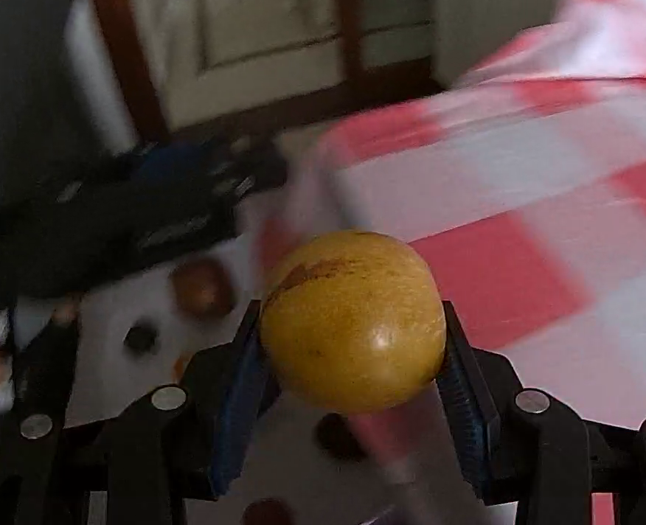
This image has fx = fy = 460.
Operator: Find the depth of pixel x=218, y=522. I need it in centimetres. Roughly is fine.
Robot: About 31 cm
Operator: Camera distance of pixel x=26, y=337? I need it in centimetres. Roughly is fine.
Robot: About 13 cm
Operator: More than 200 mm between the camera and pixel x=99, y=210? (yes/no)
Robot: No
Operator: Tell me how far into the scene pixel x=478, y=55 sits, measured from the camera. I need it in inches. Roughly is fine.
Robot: About 45 in
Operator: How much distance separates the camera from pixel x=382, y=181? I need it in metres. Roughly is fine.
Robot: About 0.20 m
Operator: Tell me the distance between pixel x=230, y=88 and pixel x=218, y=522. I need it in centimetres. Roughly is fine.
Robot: About 185 cm
